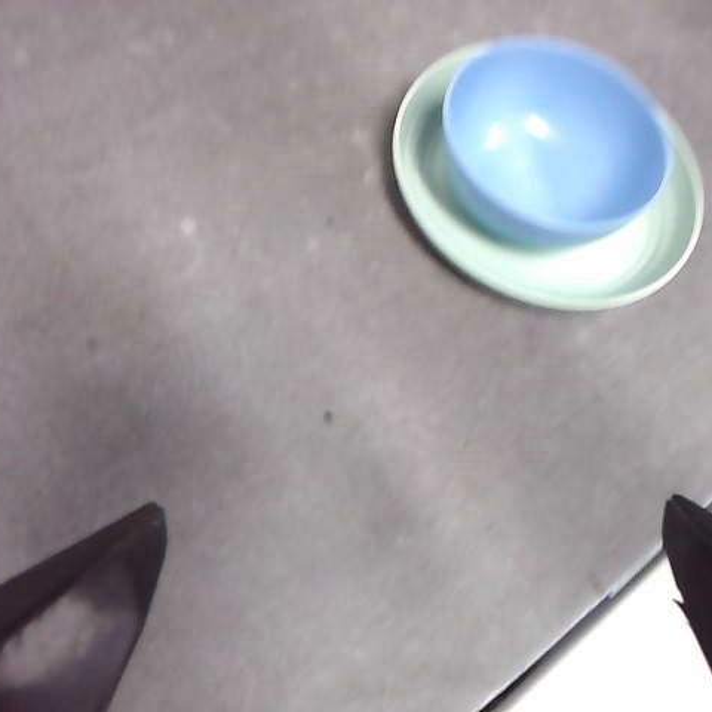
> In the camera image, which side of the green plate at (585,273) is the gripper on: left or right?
left
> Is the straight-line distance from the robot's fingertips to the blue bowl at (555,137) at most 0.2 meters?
no
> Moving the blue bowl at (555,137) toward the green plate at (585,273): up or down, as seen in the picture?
down
